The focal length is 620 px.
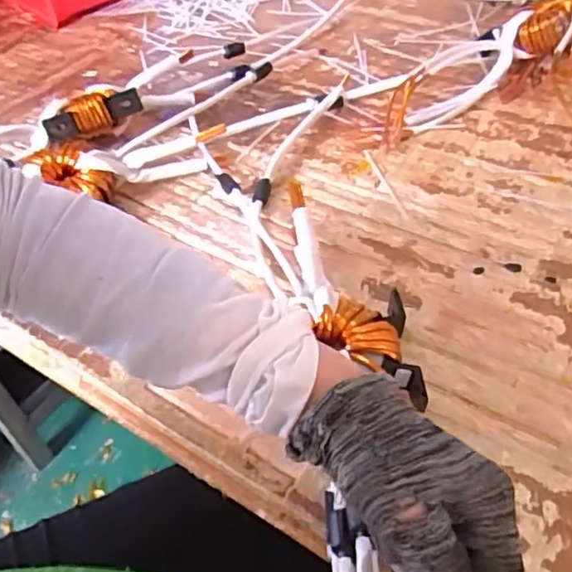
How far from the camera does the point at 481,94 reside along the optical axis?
698 mm

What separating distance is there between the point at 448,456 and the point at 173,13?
2.870 ft

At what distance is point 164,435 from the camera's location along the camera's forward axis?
453 mm

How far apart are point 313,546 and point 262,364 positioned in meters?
0.170

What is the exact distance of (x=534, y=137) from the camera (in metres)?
0.649

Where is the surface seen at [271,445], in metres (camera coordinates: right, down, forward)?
(-0.009, 0.112, 0.435)

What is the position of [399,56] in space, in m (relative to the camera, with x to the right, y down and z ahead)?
(0.149, -0.295, 0.790)

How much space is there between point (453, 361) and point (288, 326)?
209 mm

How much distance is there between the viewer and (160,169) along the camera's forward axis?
2.106 feet

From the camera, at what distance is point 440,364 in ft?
1.519

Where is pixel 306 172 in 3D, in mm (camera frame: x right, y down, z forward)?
(23, -118, 642)

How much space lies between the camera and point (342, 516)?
35.1 centimetres

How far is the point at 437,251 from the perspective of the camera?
0.546 m

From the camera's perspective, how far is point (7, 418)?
114.3 centimetres

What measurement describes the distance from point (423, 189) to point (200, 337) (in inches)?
14.62

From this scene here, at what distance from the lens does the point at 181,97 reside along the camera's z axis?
2.392ft

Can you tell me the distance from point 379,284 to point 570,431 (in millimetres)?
186

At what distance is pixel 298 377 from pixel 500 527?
108 mm
